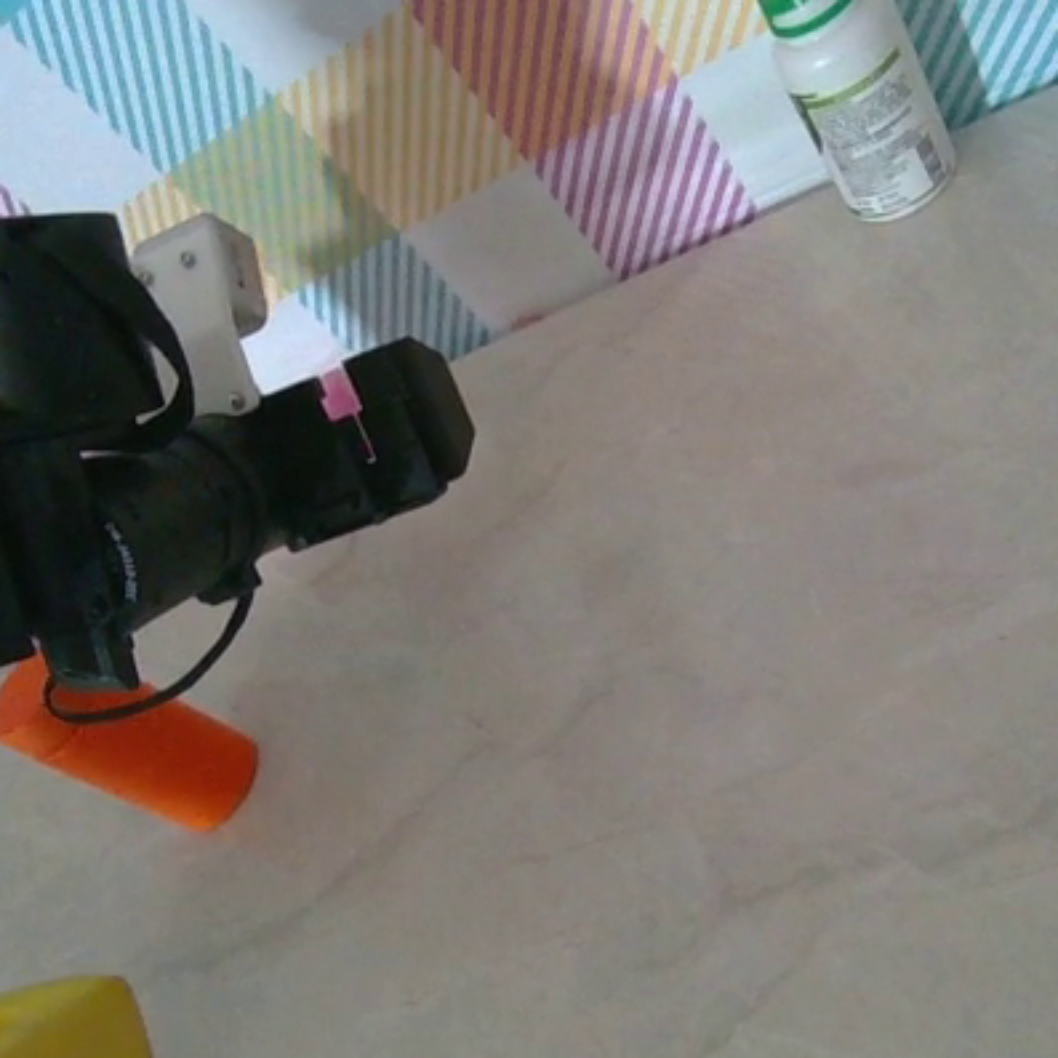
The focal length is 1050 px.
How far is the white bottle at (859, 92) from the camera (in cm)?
40.2
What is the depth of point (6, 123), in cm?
53.0
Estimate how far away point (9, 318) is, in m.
0.284
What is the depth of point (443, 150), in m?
0.513
